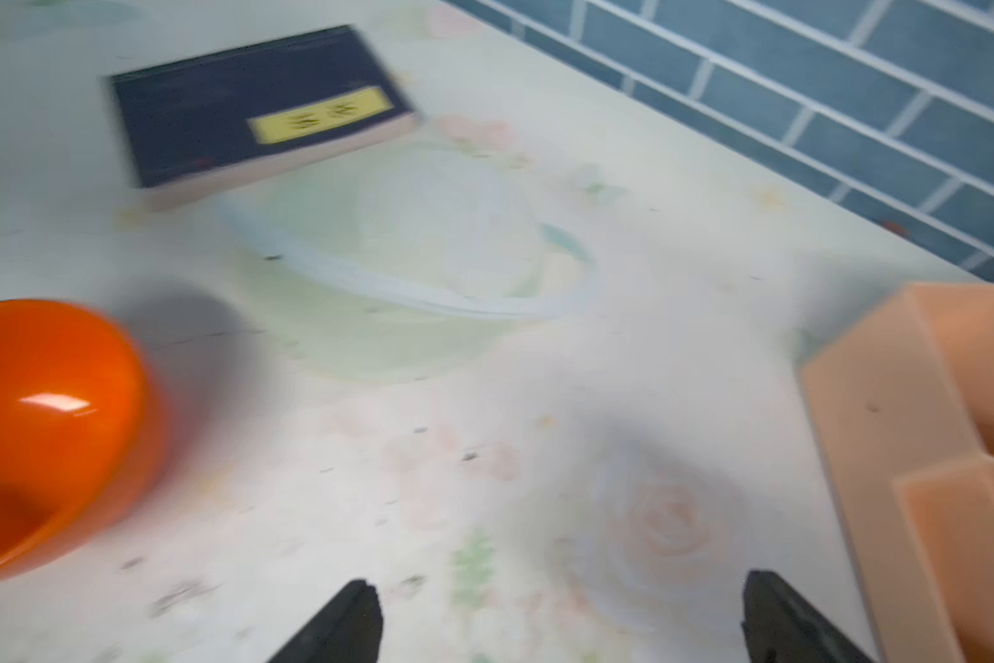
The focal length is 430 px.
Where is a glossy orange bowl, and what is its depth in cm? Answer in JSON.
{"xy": [44, 413], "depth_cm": 21.3}
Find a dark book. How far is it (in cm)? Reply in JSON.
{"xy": [228, 117], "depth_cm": 32.0}
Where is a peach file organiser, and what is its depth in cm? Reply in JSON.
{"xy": [984, 399], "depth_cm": 23.4}
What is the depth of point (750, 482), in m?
0.26
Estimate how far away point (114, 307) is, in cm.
25.7
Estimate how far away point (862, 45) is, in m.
0.32
